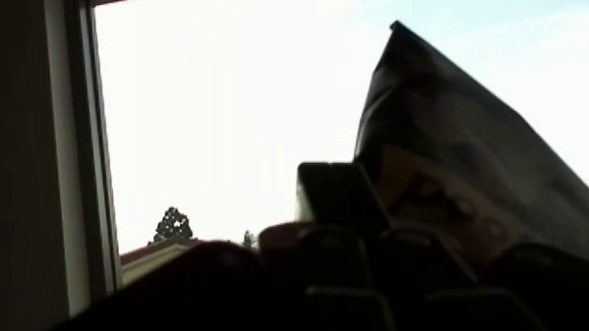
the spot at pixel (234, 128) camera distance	1.5 m
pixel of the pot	not found
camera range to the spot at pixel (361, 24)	1.5 m
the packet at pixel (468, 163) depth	0.2 m
